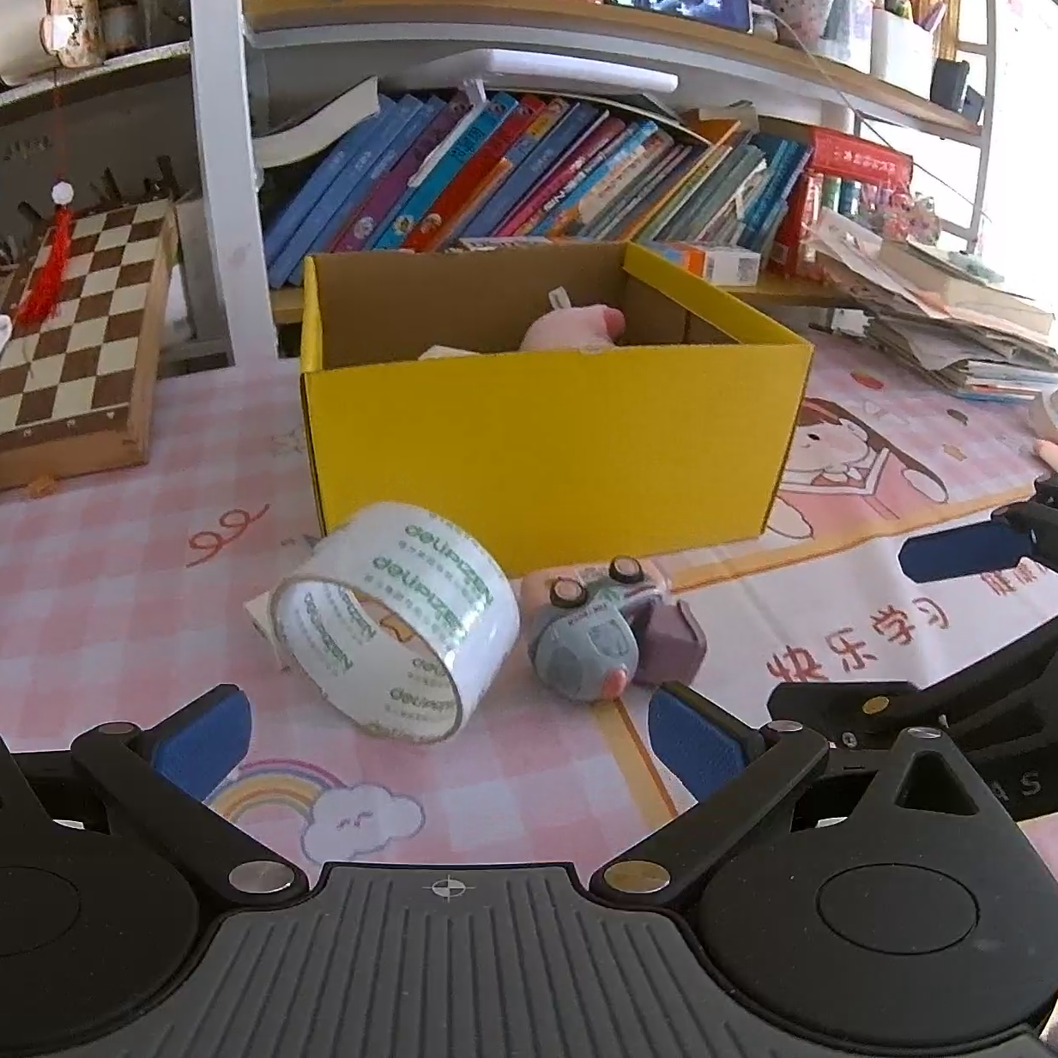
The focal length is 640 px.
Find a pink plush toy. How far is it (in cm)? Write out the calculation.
Pixel: (570, 324)
Opposite edges: (529, 327), (625, 327)
Span in the image = 625 - 529 = 96 px
True span ≈ 6.3 cm
Distance from the camera = focal length * true span / span in the image = 640 * 6.3 / 96 = 42.0 cm
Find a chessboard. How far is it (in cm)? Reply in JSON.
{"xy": [72, 346], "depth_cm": 39.4}
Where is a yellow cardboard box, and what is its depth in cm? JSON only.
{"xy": [548, 440], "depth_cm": 26.4}
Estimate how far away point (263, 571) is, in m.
0.318
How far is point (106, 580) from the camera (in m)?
0.311
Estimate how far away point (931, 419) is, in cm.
47.1
